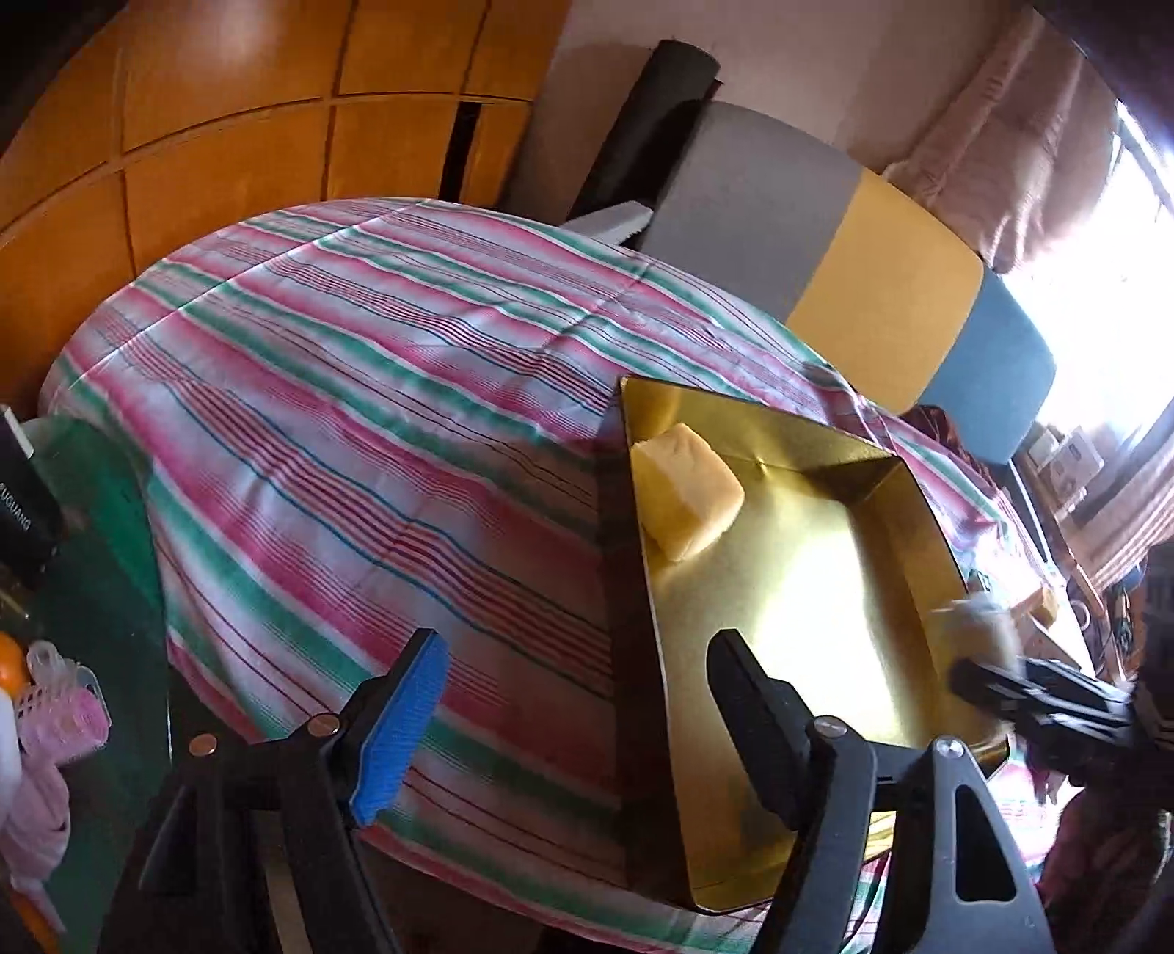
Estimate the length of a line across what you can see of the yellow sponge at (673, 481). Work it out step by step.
Physical span ≈ 6.9 cm
Edges: (642, 441), (717, 537)
Span in the image = sqrt((717 - 642)^2 + (537 - 441)^2) = 122 px
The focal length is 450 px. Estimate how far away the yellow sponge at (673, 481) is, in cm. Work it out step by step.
Distance = focal length * physical span / span in the image = 450 * 6.9 / 122 = 25.5 cm
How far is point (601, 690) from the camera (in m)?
0.200
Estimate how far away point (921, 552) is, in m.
0.293
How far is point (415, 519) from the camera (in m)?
0.225
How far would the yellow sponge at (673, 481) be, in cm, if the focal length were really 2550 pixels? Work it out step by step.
Distance = focal length * physical span / span in the image = 2550 * 6.9 / 122 = 144.2 cm
